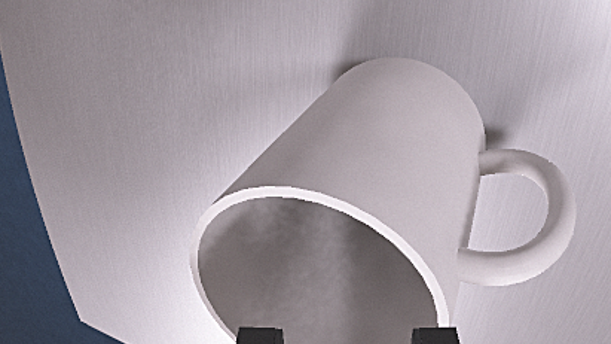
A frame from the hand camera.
(1) Quick one: the spot at pixel (0, 265) or the mug at (339, 267), which is farther out from the camera?
Solution: the spot at pixel (0, 265)
(2) does the spot at pixel (347, 274) sit closer to the lens than the spot at pixel (79, 54) does
Reply YES or NO.
Solution: YES
(3) How far into the scene is the spot at pixel (211, 283), counting from the camera, in cm?
Solution: 16.3 cm
(4) the depth at the spot at pixel (427, 244), in cm?
Solution: 12.3 cm
